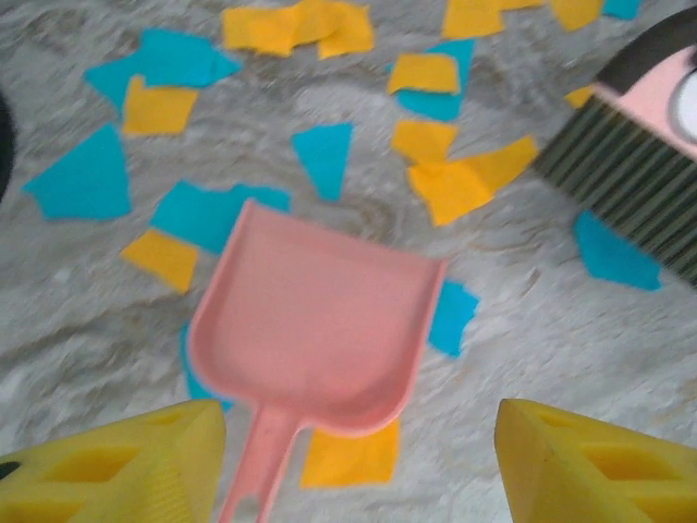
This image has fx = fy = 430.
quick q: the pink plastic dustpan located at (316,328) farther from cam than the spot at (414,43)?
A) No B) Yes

A)

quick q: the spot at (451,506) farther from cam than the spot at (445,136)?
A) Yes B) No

B)

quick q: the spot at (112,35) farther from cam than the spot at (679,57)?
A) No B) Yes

B)

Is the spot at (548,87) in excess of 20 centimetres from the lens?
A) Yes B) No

A)

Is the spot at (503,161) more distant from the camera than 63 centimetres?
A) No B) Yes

A)

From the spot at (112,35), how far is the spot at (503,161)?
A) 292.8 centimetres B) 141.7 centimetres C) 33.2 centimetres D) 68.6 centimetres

C)

